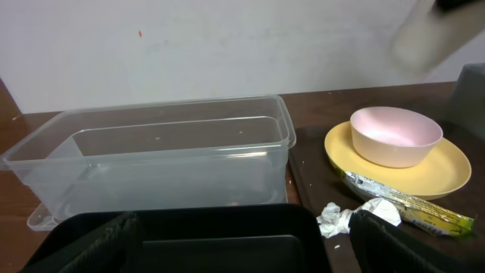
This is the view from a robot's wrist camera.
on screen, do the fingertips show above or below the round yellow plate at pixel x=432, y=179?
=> Below.
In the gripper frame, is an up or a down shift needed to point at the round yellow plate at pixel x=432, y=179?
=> Down.
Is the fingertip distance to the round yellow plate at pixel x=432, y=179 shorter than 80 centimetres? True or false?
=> True.
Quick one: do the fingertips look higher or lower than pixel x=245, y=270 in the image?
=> Higher.
